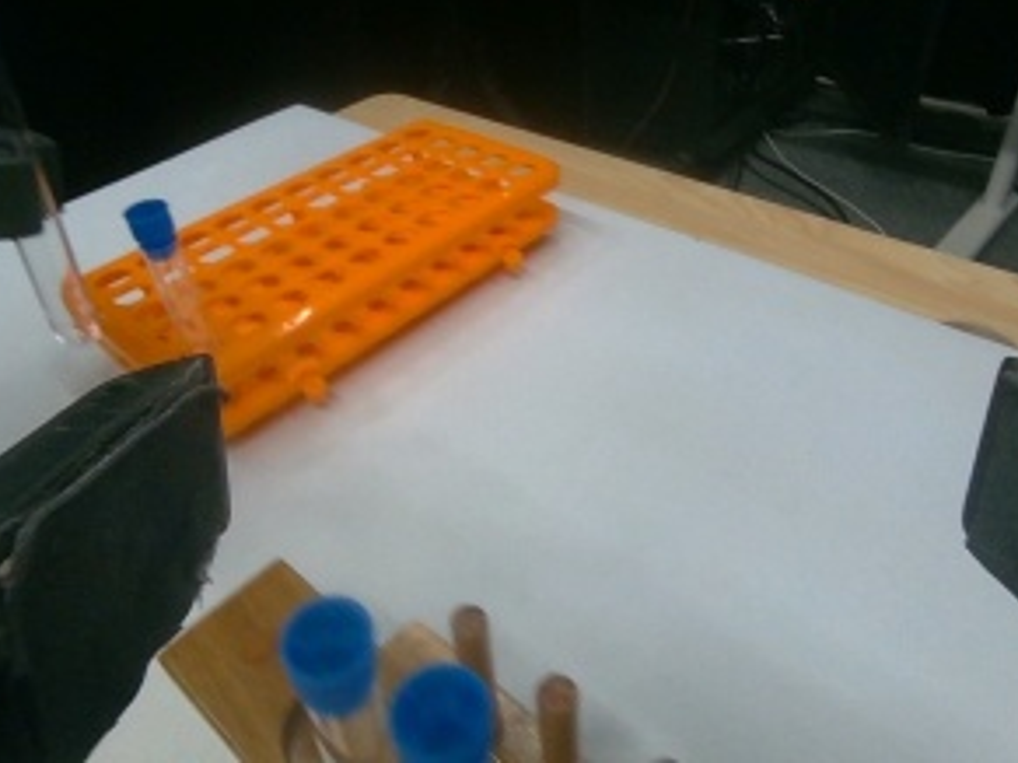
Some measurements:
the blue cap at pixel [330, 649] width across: 1.6 cm
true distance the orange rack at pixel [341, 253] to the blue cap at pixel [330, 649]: 26.9 cm
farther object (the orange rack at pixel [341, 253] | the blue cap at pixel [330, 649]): the orange rack
